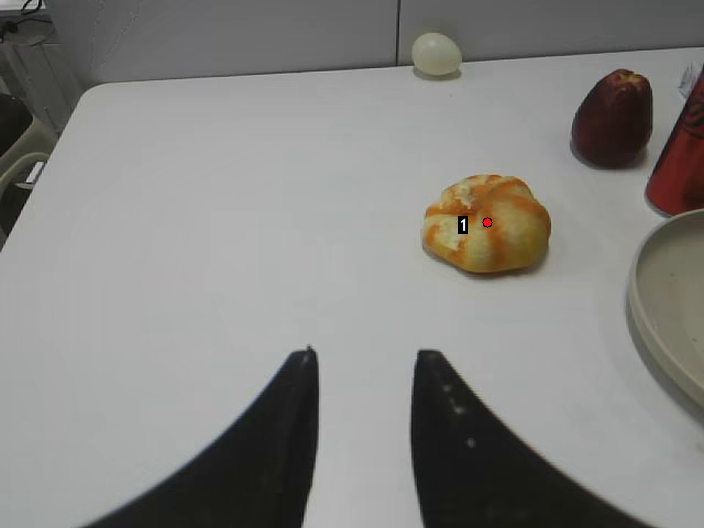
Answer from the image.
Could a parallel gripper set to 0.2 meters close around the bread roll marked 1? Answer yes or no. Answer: Yes.
